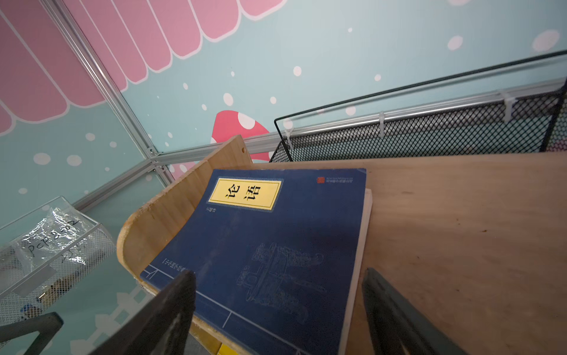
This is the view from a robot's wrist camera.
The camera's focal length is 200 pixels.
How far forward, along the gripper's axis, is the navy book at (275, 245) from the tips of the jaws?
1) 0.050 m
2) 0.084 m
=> 1) 0.050 m
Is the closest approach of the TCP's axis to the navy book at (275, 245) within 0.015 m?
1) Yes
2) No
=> 2) No
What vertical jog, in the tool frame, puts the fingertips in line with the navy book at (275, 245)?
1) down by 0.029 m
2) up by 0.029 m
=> 1) down by 0.029 m
